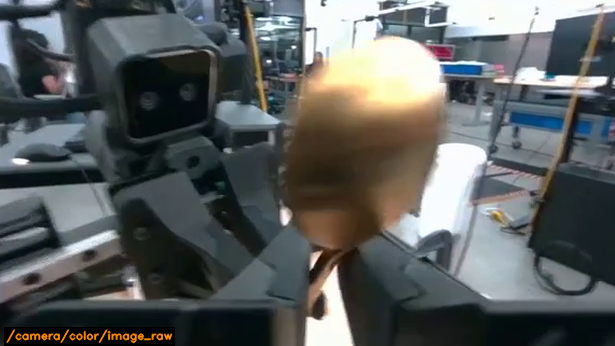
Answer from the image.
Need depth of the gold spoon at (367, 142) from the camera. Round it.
6 cm

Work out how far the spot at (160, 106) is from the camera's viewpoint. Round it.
16 cm

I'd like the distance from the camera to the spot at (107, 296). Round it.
46 cm

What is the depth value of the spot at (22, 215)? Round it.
13 cm

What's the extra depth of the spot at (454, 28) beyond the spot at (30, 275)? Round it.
507 cm

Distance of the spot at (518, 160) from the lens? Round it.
394 cm

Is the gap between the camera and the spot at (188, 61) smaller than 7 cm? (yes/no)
No

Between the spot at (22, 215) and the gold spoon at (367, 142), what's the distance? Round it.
15 cm

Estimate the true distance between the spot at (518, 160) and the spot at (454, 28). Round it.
237 cm

